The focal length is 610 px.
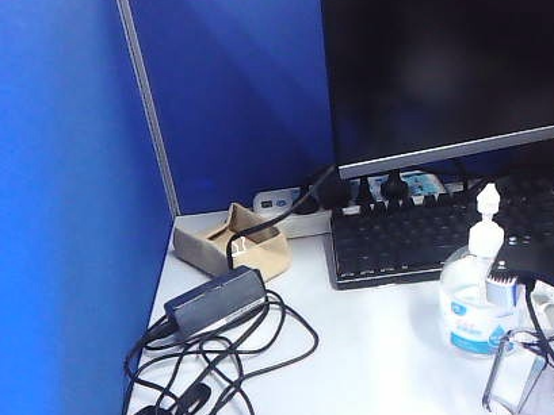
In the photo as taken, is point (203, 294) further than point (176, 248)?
No

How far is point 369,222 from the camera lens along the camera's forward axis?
79.2 cm

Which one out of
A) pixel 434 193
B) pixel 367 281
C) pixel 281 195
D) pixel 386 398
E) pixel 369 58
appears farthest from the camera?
pixel 281 195

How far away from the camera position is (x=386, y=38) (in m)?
0.64

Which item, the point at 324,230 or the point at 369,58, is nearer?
the point at 369,58

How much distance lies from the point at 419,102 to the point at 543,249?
10.28 inches

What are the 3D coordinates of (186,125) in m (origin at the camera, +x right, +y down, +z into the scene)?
(-0.128, -0.116, 0.880)

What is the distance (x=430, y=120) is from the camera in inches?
27.24

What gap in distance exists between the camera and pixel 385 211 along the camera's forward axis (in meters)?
0.81

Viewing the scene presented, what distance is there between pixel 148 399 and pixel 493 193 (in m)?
0.39

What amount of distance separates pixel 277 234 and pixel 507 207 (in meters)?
0.29

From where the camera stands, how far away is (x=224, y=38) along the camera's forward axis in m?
0.82

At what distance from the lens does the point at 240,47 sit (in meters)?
0.83

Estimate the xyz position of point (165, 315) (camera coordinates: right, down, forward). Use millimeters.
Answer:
(-128, 126, 714)

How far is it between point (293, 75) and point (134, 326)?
0.40 meters

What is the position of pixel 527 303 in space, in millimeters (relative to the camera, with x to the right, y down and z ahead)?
(192, 74, 462)

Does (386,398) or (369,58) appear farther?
(369,58)

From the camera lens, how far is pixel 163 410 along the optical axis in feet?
1.94

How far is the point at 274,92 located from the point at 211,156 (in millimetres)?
133

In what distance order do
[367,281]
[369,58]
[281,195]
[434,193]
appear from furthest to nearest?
[281,195] → [434,193] → [367,281] → [369,58]

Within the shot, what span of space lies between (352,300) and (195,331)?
0.19 meters

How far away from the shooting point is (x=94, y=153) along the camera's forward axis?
23.91 inches

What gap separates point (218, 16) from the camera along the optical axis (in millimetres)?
808
